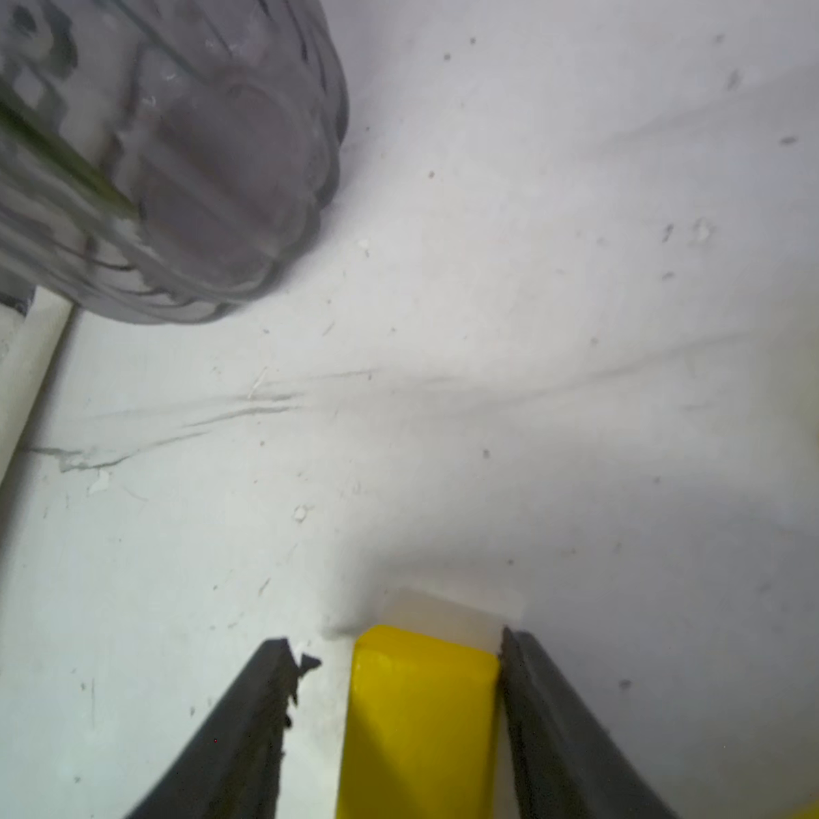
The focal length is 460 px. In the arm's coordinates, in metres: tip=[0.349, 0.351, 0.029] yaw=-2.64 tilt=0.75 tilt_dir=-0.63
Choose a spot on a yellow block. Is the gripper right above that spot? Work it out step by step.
Yellow block: pixel (420, 724)
Going straight down, the gripper lands at: (395, 666)
Offset right in the image ~ 0.006 m
Offset up in the image ~ -0.007 m
Image right, in the arm's axes = (cos(yaw), sin(yaw)) = (cos(-2.64), sin(-2.64)) = (-0.877, -0.481)
Image up, in the arm's axes = (-sin(yaw), cos(yaw)) = (0.481, -0.877)
Move = offset right * image right + offset up * image up = 0.006 * (-0.877, -0.481) + (-0.007) * (0.481, -0.877) = (-0.009, 0.003) m
New position = tip + move = (0.349, 0.351) + (-0.009, 0.003) = (0.340, 0.354) m
Distance to move = sqrt((-0.009)**2 + 0.003**2) = 0.009 m
Lined up (within 0.02 m)? 0.009 < 0.02, so yes
